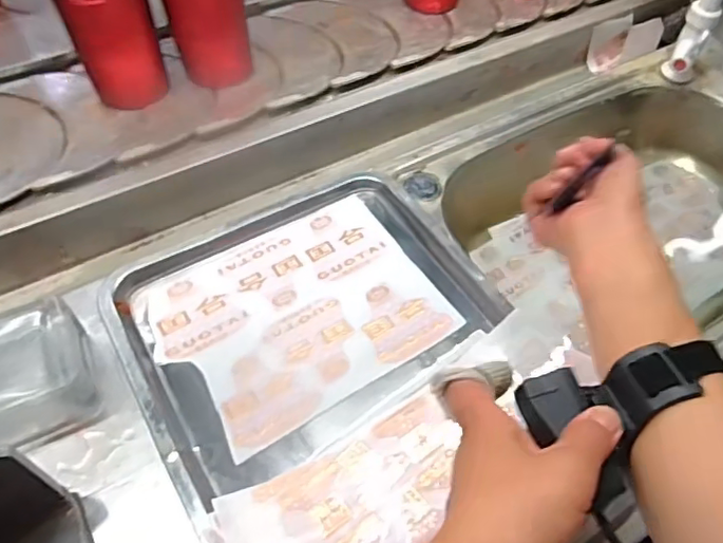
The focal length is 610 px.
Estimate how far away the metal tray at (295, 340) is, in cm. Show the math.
Edge pixels: (156, 448), (475, 275)
Physical size ≈ 30.5 cm
Apparent size = √((475 - 156)² + (448 - 275)²) = 363 px
Depth = focal length × physical size / apparent size = 610 × 30.5 / 363 = 51.3 cm
